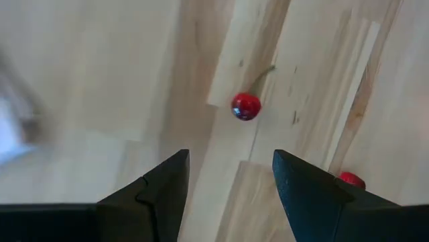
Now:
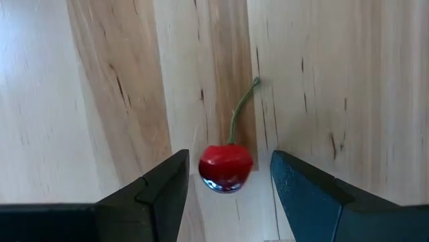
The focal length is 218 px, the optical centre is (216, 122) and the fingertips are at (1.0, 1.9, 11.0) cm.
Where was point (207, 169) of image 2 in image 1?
[236, 103]
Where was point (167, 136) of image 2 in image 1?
[214, 79]
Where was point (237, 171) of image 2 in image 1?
[252, 108]
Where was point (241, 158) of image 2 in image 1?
[254, 101]
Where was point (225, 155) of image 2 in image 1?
[247, 97]
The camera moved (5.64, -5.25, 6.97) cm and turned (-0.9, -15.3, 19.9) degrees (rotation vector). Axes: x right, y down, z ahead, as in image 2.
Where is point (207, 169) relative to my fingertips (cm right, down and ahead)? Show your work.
In image 1: (236, 103)
Lens distortion: small
Corrected for the turn = (236, 103) rotated by (0.9, 15.3, -19.9) degrees = (288, 82)
Disparity in y = 82 − 169 = -87 px
Pixels from centre = 82 − 122 = -40 px
Depth = (focal length × move down − pixels from centre × move ahead) ÷ disparity = (218 × (-5.25) − (-40) × 6.97) ÷ (-87) = (-1144.5 − (-278.8)) ÷ (-87) = -865.7 ÷ (-87) = 10.0 cm
Right of the camera = (x − centre x) × depth ÷ focal length = (207 − 216) × 10.0 ÷ 218 = -0.4 cm
Down from the camera = (y − centre y) × depth ÷ focal length = (169 − 122) × 10.0 ÷ 218 = 2.2 cm
From the fingertips = (right, down, depth) − fingertips = (-0.4, 2.2, 10.0) − (1.0, 1.9, 11.0) = (-1.4, 0.3, -1.0) cm
Between the fingers? yes
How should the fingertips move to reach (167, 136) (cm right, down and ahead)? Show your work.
In image 1: (214, 79)
Lens distortion: small
Corrected for the turn = (214, 79) rotated by (0.9, 15.3, -19.9) degrees = (257, 68)
Disparity in x = 257 − 167 = 90 px
Pixels from centre = 257 − 216 = 41 px
Depth = (focal length × move right − pixels from centre × move ahead) ÷ disparity = (218 × 5.64 − 41 × 6.97) ÷ 90 = (1229.52 − 285.77) ÷ 90 = 943.75 ÷ 90 = 10.5 cm
Right of the camera = (x − centre x) × depth ÷ focal length = (167 − 216) × 10.5 ÷ 218 = -2.4 cm
Down from the camera = (y − centre y) × depth ÷ focal length = (136 − 122) × 10.5 ÷ 218 = 0.7 cm
From the fingertips = (right, down, depth) − fingertips = (-2.4, 0.7, 10.5) − (1.0, 1.9, 11.0) = (-3.4, -1.2, -0.5) cm
Between the fingers? maybe
